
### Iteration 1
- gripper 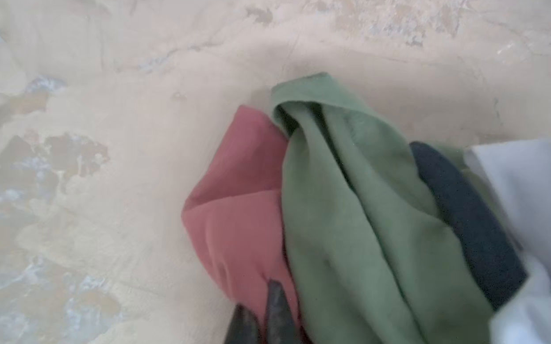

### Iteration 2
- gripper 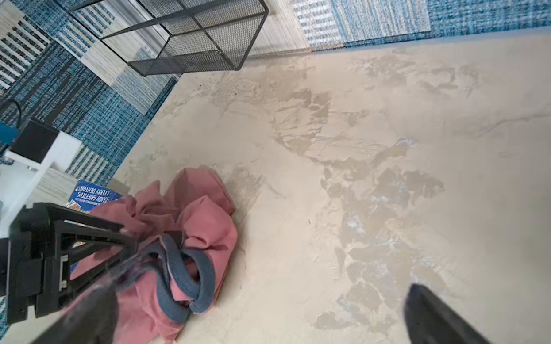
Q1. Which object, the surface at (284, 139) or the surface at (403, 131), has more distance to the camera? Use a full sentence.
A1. Of the surface at (284, 139) and the surface at (403, 131), the one with the larger depth is the surface at (284, 139).

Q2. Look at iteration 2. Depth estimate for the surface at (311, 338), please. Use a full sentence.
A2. The estimated depth of the surface at (311, 338) from the camera is 29.5 centimeters.

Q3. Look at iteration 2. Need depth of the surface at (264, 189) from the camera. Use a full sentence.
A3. From the lens, the surface at (264, 189) is about 40.9 centimeters away.

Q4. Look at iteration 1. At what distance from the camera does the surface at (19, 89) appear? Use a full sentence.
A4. From where the picture was taken, the surface at (19, 89) is about 17.9 centimeters away.

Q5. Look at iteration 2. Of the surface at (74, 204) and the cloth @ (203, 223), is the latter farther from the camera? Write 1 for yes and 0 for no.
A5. 0

